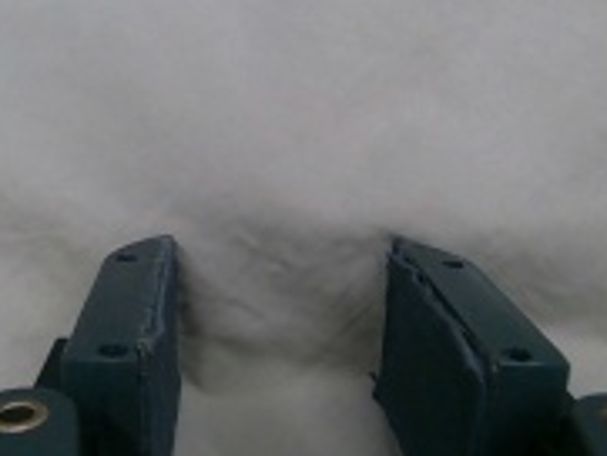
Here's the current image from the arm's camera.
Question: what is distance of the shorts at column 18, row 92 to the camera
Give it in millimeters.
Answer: Somewhere near 154 mm.

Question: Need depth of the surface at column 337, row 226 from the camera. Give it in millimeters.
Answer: Somewhere near 132 mm.

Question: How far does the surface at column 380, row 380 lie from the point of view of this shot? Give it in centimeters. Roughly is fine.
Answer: Roughly 12 cm from the viewpoint.

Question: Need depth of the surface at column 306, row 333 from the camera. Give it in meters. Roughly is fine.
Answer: 0.13 m from the camera.

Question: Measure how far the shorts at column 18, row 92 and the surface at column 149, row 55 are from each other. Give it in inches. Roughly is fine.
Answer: Somewhere around 1 in.

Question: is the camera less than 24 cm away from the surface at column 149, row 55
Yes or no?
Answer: Yes.

